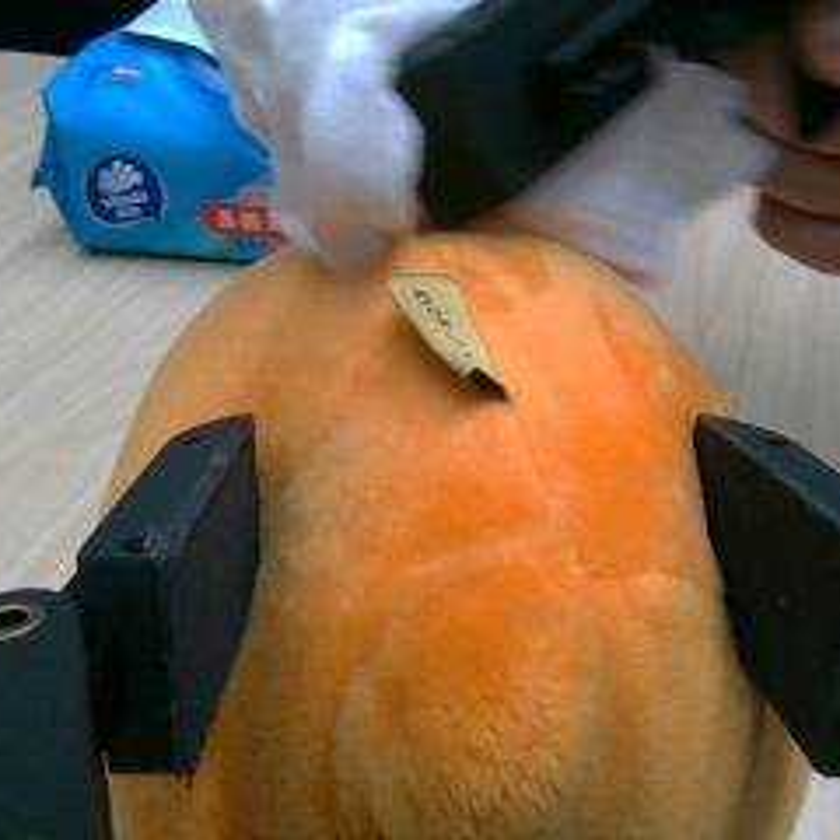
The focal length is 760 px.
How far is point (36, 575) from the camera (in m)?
0.199
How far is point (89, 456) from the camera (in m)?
0.233
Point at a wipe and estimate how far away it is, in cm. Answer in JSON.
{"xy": [334, 120], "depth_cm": 9.1}
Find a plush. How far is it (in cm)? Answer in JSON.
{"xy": [488, 701], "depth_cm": 7.1}
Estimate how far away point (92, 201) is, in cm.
30.3
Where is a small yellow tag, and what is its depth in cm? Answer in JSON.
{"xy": [446, 334], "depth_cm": 8.5}
